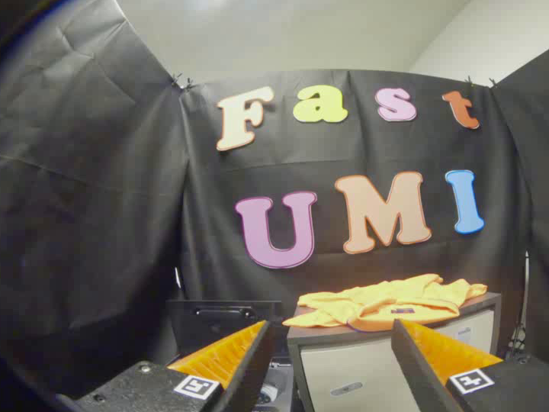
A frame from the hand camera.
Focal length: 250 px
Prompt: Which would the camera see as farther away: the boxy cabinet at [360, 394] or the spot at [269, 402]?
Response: the spot at [269, 402]

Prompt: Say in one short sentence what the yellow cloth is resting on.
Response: The yellow cloth is resting on top of a boxy cabinet with a pale front.

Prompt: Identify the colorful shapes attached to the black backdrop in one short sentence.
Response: They are large letters that spell "Fast UMI".

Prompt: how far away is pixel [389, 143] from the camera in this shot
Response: 899 mm

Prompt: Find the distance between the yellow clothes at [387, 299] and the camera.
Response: 339 mm

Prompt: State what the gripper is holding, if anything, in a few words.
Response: Nothing, it is empty.

